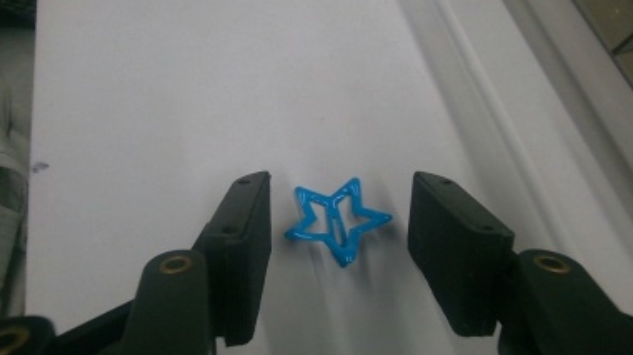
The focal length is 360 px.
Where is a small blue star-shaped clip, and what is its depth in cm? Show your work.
Location: (343, 249)
Opposite edges: (297, 186), (359, 240)
Size in pixels = sqrt((359 - 297)**2 + (240 - 186)**2) = 82 px
Real size ~ 2.6 cm
Distance = focal length * real size / size in pixels = 360 * 2.6 / 82 = 11.4 cm
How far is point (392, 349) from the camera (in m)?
0.101
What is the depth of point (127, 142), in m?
0.124
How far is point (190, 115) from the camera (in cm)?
12.8
